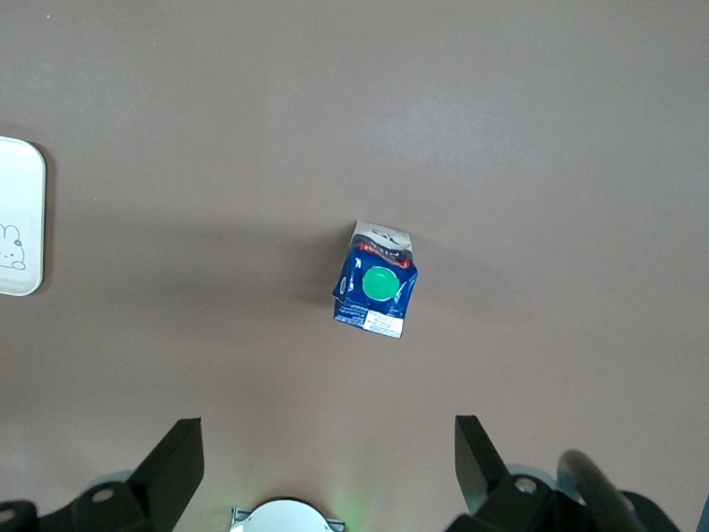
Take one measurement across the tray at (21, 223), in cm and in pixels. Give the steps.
Real span ≈ 21.8 cm
Edge pixels: (23, 141), (23, 295)
Apparent span = 295 - 141 = 154 px
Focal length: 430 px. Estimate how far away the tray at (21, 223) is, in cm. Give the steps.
Distance from the camera = focal length * real span / apparent span = 430 * 21.8 / 154 = 60.9 cm
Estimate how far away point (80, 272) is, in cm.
61.8
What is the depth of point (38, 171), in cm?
58.2
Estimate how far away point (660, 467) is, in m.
0.679
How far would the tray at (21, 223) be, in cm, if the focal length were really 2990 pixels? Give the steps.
Distance from the camera = focal length * real span / apparent span = 2990 * 21.8 / 154 = 423.3 cm
